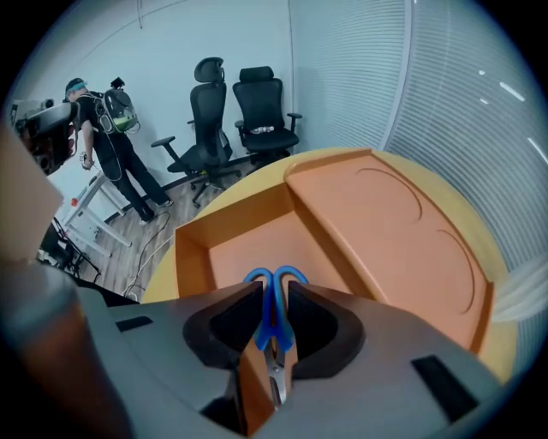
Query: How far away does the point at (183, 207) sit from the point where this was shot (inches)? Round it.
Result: 51 inches
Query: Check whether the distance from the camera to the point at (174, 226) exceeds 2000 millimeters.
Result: nope
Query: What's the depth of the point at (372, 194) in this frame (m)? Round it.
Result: 0.11 meters
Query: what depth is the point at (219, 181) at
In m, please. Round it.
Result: 1.32 meters
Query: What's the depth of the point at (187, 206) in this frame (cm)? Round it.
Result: 131 centimeters
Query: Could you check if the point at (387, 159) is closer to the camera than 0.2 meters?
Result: nope
